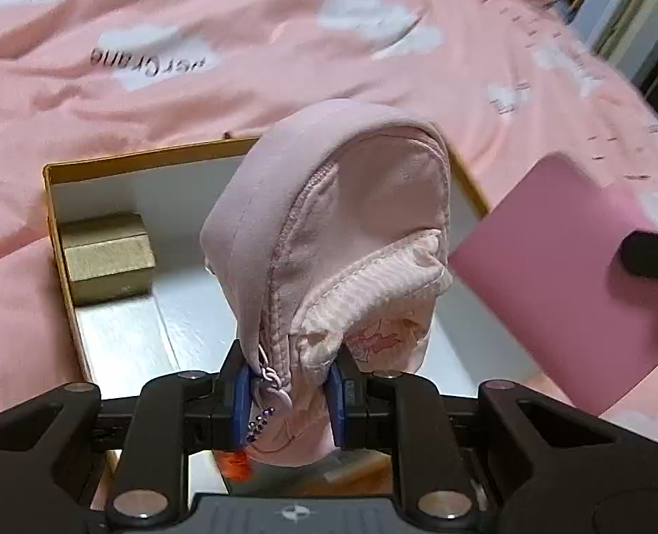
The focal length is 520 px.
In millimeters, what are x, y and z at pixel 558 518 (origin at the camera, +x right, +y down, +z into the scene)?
(30, 33, 57)

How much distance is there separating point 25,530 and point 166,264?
0.337 meters

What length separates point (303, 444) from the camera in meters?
0.144

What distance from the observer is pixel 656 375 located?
14.14 inches

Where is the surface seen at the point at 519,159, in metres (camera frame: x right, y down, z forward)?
(0.230, -0.125, 0.583)

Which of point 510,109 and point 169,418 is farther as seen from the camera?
point 510,109

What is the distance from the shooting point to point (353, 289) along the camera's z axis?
129 millimetres

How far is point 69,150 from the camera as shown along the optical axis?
36.1 centimetres

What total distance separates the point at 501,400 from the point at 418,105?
23.24 inches

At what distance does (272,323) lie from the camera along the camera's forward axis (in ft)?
0.399

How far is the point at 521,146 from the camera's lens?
2.025 feet

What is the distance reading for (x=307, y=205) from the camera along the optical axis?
114mm

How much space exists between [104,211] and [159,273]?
7.2 centimetres

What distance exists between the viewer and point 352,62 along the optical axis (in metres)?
0.611

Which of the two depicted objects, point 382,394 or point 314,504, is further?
point 382,394

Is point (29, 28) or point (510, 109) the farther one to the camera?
point (510, 109)

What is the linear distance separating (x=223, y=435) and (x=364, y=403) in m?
0.029
